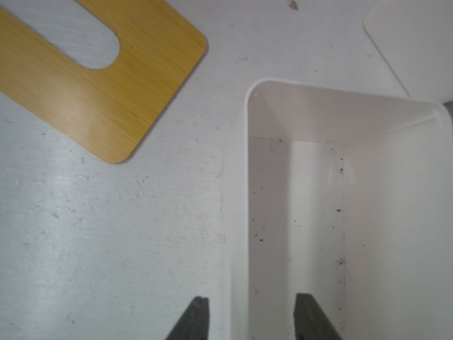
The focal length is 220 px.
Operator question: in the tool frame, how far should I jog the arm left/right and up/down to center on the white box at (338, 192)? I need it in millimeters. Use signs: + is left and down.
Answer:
(-100, 22)
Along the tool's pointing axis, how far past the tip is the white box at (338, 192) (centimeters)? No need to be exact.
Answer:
13
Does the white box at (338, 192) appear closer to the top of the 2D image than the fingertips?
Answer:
yes
